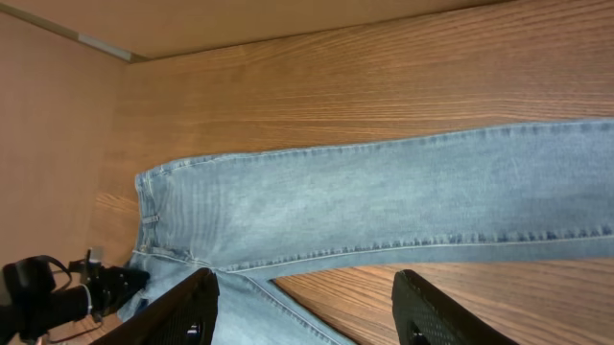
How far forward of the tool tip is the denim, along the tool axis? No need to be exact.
~0.26 m.

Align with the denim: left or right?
Right.

